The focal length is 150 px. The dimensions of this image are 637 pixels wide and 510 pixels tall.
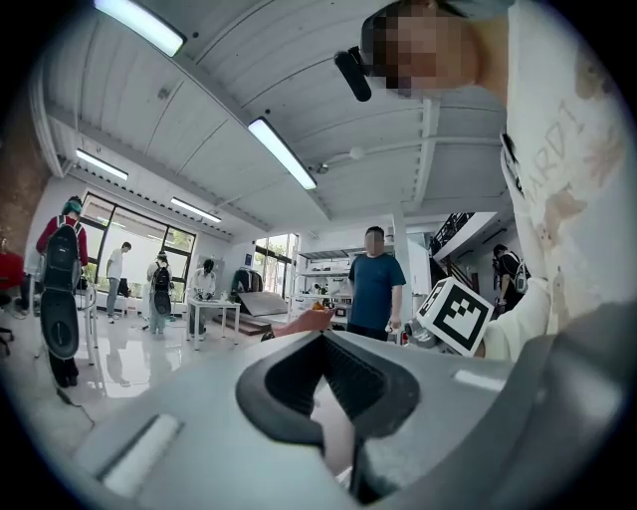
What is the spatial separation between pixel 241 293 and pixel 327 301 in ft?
10.263

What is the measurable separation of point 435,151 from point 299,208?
2.785 m

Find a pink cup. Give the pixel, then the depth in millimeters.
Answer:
(298,322), 1552 millimeters

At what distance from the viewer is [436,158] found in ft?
5.387

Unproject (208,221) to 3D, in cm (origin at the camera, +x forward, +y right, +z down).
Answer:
(400.6, -354.2, -108.9)

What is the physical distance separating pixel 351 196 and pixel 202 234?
15.594 ft

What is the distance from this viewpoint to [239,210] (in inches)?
131.65

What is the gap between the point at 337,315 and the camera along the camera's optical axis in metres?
2.617

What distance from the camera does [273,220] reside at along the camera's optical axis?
3907mm

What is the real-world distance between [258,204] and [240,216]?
0.648 metres

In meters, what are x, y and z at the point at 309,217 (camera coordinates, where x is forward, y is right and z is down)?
(3.731, -0.302, -0.982)

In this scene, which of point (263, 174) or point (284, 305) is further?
point (284, 305)

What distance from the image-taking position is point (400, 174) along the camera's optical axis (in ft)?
6.890

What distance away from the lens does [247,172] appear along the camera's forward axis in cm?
219.1

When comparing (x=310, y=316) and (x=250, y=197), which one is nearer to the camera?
(x=310, y=316)

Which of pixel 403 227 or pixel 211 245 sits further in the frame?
pixel 211 245

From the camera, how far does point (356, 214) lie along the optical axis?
10.425 ft

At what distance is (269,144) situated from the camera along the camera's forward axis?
1358 millimetres
